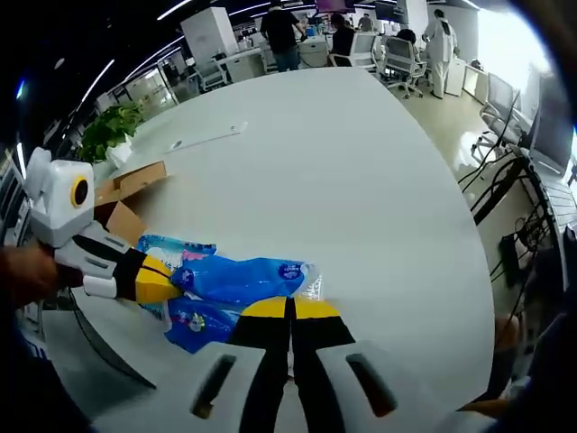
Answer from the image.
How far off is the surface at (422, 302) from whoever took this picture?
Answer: ~161mm
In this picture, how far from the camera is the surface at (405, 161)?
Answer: ~284mm
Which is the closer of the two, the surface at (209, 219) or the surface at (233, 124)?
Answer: the surface at (209, 219)
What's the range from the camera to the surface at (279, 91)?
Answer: ~587mm
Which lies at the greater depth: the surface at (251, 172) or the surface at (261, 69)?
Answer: the surface at (261, 69)
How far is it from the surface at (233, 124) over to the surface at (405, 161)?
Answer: ~451mm
